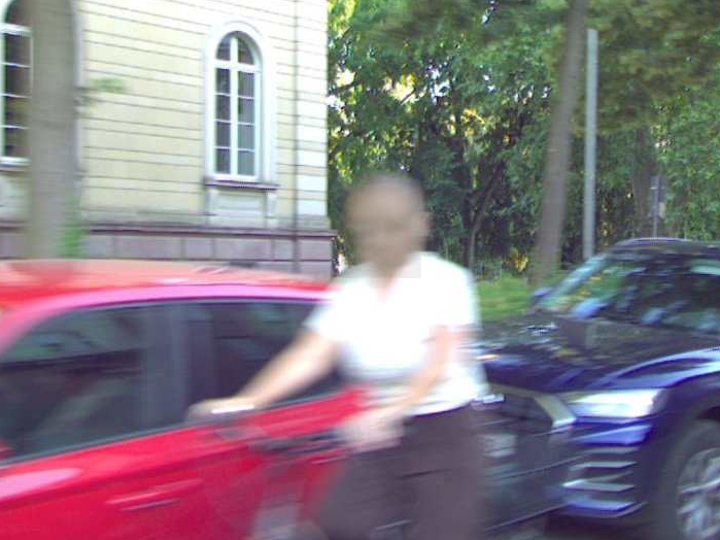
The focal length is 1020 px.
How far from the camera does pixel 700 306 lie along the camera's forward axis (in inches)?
301

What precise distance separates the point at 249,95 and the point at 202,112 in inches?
83.5

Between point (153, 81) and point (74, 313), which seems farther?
point (153, 81)

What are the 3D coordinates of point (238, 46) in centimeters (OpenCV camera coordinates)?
(-287, -500, 2366)

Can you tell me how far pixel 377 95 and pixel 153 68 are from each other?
1446 inches

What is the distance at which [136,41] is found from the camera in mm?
21398

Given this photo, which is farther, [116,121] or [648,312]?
[116,121]

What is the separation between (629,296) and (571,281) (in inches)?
31.7

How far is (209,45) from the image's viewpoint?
893 inches

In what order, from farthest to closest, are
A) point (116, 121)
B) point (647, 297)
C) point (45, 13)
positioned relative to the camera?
point (116, 121) → point (647, 297) → point (45, 13)

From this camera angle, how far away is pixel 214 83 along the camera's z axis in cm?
2284

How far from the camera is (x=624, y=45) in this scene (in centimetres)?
1781

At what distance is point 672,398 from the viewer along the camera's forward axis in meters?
5.41

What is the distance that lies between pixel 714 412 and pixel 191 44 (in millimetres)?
18219

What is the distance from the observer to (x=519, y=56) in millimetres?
34565

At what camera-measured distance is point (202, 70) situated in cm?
2261

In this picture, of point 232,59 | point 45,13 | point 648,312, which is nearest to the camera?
point 648,312

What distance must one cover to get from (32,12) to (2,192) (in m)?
12.9

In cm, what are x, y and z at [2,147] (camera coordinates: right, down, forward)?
(-792, -261, 2208)

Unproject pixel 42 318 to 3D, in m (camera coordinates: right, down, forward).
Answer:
(-1.01, 0.15, 3.19)

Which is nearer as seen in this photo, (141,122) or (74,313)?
(74,313)

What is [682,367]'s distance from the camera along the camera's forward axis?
550 centimetres

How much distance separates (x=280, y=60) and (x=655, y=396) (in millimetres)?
19957
